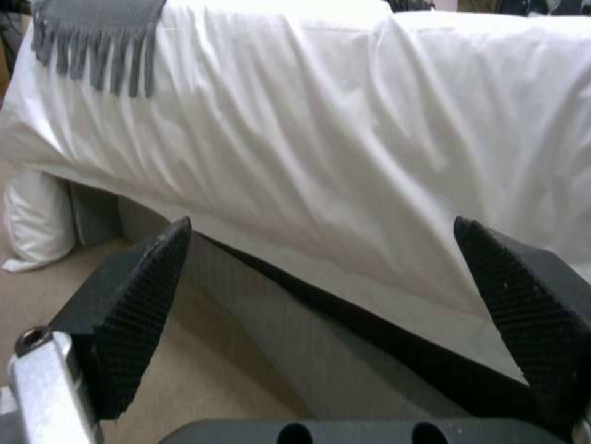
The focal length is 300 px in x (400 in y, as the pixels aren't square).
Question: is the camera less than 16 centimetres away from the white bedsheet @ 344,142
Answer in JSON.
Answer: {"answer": false}

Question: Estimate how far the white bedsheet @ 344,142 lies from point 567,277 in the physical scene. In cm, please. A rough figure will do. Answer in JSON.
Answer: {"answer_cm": 28}

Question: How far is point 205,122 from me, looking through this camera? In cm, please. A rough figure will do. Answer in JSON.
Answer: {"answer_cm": 45}

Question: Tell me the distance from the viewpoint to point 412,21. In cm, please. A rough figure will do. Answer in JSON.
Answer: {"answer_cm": 33}

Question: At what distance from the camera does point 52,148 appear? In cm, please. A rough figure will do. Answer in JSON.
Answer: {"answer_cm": 71}

